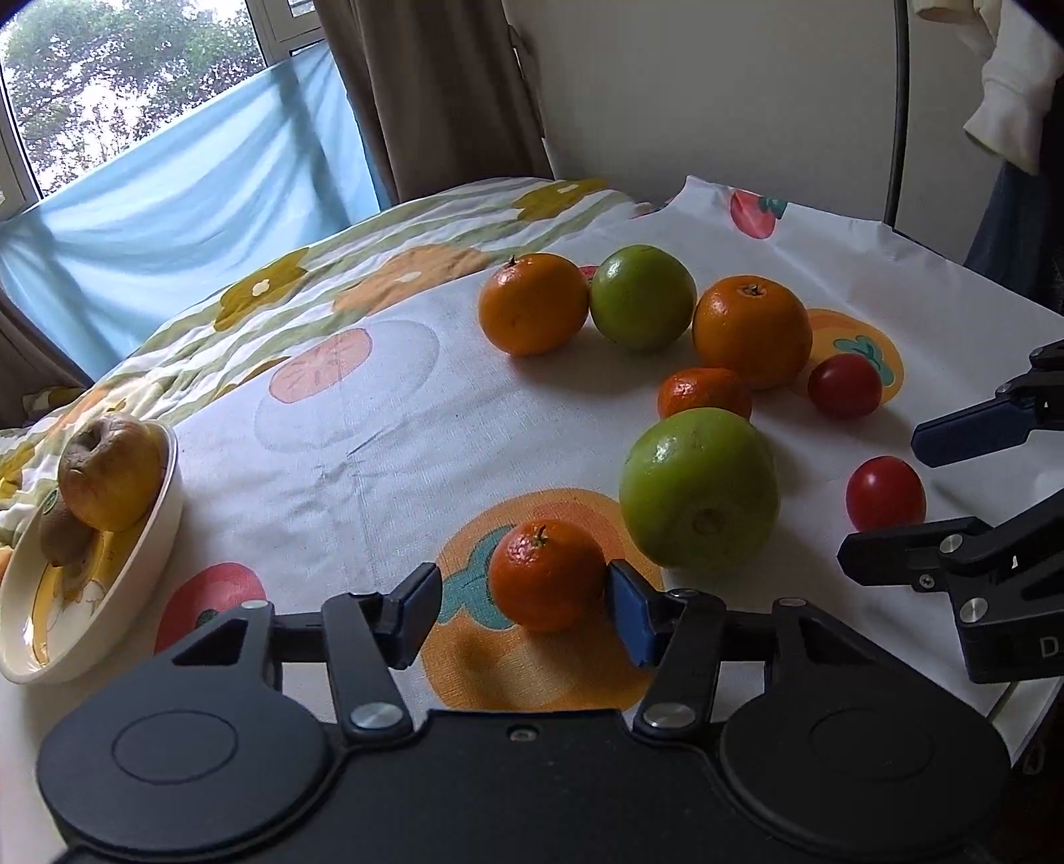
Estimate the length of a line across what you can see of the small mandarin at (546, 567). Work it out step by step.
True span ≈ 3.7 cm
Edges: (546, 518), (546, 633)
Span in the image = 633 − 518 = 115 px
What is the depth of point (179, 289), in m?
1.249
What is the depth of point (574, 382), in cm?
24.9
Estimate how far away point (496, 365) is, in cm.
27.3
